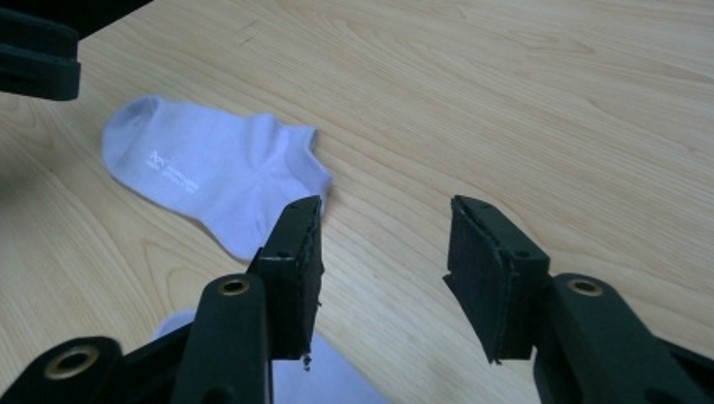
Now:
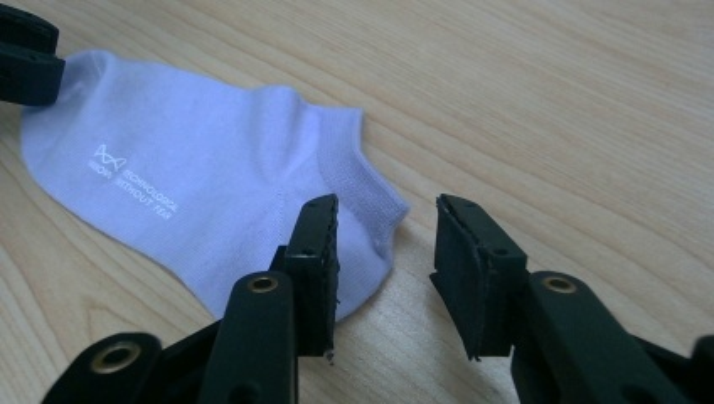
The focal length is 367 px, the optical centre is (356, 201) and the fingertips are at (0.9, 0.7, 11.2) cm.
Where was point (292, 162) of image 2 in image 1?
[270, 158]
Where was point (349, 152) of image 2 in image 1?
[303, 150]
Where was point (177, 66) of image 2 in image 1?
[200, 104]
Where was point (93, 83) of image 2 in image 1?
[148, 116]
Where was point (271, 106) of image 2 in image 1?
[259, 126]
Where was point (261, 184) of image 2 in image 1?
[251, 171]
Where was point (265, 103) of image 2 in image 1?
[254, 124]
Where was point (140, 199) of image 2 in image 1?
[177, 183]
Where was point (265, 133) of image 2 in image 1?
[254, 142]
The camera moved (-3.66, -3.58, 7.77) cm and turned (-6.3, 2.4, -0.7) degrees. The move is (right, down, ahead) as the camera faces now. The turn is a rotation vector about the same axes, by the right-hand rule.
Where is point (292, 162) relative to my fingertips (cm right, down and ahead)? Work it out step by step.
Match in image 1: (270, 158)
Lens distortion: small
With the camera's turn undone = (270, 158) rotated by (6.3, -2.4, 0.7) degrees = (253, 114)
Parallax in y = 114 - 162 = -48 px
Pixels from centre = 114 - 201 = -87 px
Depth = (focal length × move down - pixels from centre × move ahead) / parallax = (367 × (-3.58) - (-87) × 7.77) / (-48) = (-1313.86 - (-675.99)) / (-48) = -637.87 / (-48) = 13.3 cm
Right of the camera = (x - centre x) × depth / focal length = (292 - 356) × 13.3 / 367 = -2.3 cm
Down from the camera = (y - centre y) × depth / focal length = (162 - 201) × 13.3 / 367 = -1.4 cm
From the fingertips = (right, down, depth) - fingertips = (-2.3, -1.4, 13.3) - (0.9, 0.7, 11.2) = (-3.2, -2.1, 2.1) cm
If I closed now, would that point be between the fingertips? no
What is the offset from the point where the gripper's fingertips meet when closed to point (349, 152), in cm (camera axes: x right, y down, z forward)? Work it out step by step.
Match in image 1: (303, 150)
Lens distortion: small
With the camera's turn undone = (303, 150) rotated by (6.3, -2.4, 0.7) degrees = (287, 107)
Parallax in x = 287 - 349 = -62 px
Pixels from centre = 287 - 356 = -69 px
Depth = (focal length × move right - pixels from centre × move ahead) / parallax = (367 × (-3.66) - (-69) × 7.77) / (-62) = (-1343.22 - (-536.13)) / (-62) = -807.09 / (-62) = 13.0 cm
Right of the camera = (x - centre x) × depth / focal length = (349 - 356) × 13.0 / 367 = -0.2 cm
Down from the camera = (y - centre y) × depth / focal length = (152 - 201) × 13.0 / 367 = -1.7 cm
From the fingertips = (right, down, depth) - fingertips = (-0.2, -1.7, 13.0) - (0.9, 0.7, 11.2) = (-1.1, -2.4, 1.8) cm
If I closed now, would that point be between the fingertips? no
